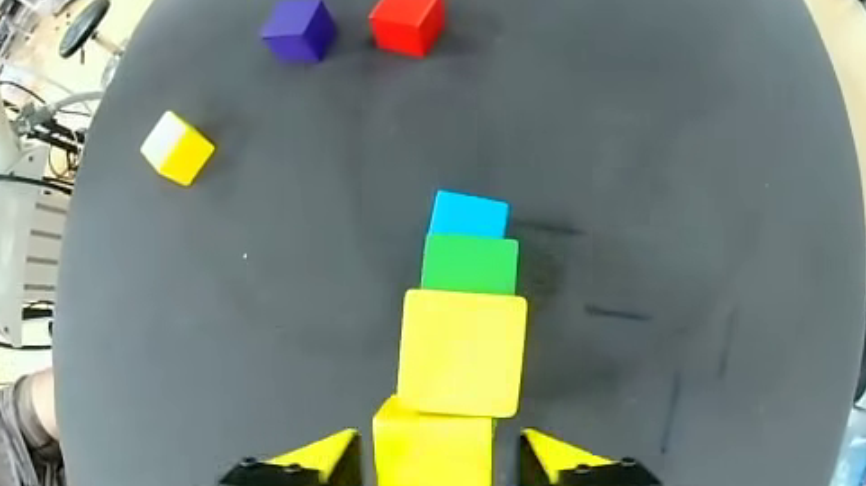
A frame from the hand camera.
Give me the width of the yellow cube at [463, 339], please. Give it in centimeters. Answer in a sentence. The estimated width of the yellow cube at [463, 339] is 2.9 centimetres.
The red cube at [407, 18] or the yellow cube at [463, 339]: which one is farther away from the camera? Answer in a sentence. Out of the red cube at [407, 18] and the yellow cube at [463, 339], the one further from the camera is the red cube.
At what distance from the camera does the purple cube at [299, 31] appear (centimeters)? Answer in a sentence. Relative to the camera, the purple cube at [299, 31] sits at a depth of 15.5 centimetres.
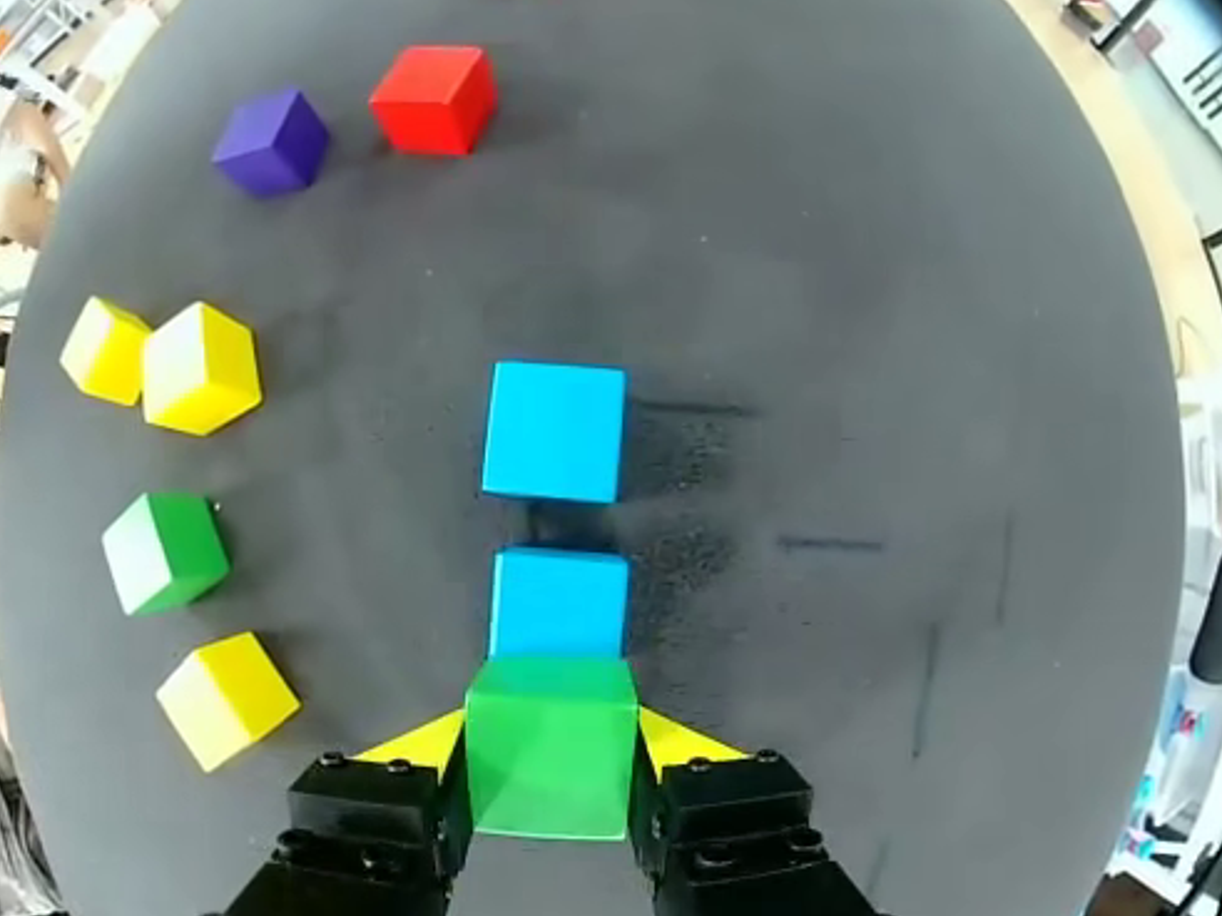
Give me the width of the plain sky-blue cube at [556, 424], please. Give it in centimeters. Answer in a sentence. The estimated width of the plain sky-blue cube at [556, 424] is 2.9 centimetres.
The green cube at [548, 723] or the yellow cube at [230, 693]: which one is farther away from the camera? Answer in a sentence. Out of the green cube at [548, 723] and the yellow cube at [230, 693], the one further from the camera is the yellow cube.
At what distance from the camera does the red cube at [434, 100] appear (centimeters)? Answer in a sentence. Relative to the camera, the red cube at [434, 100] sits at a depth of 11.8 centimetres.
